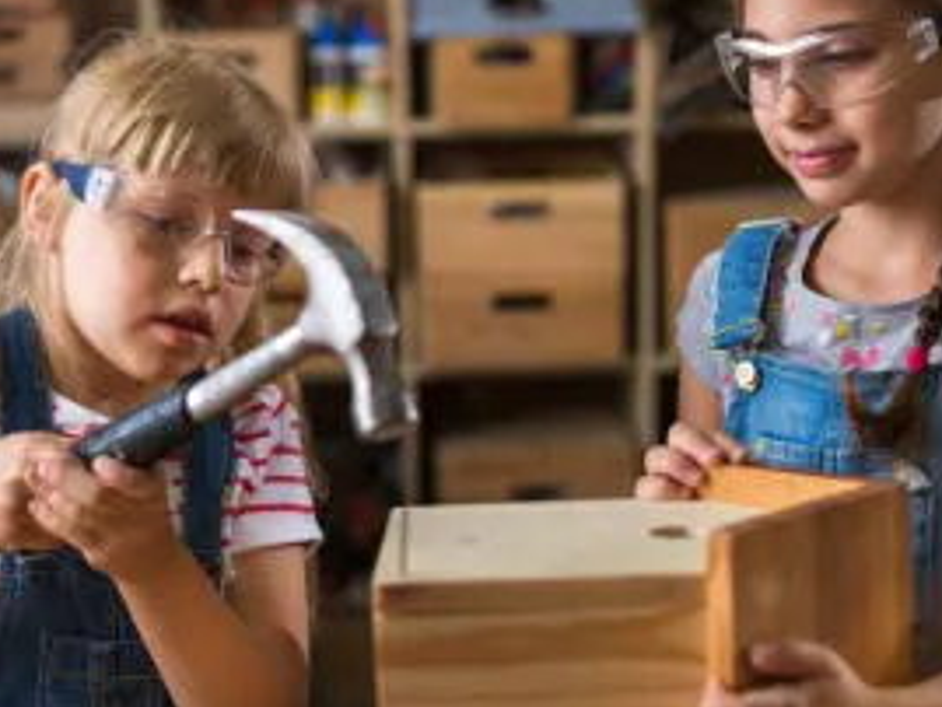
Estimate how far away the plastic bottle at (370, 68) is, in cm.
417.6
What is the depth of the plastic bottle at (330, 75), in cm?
416.4
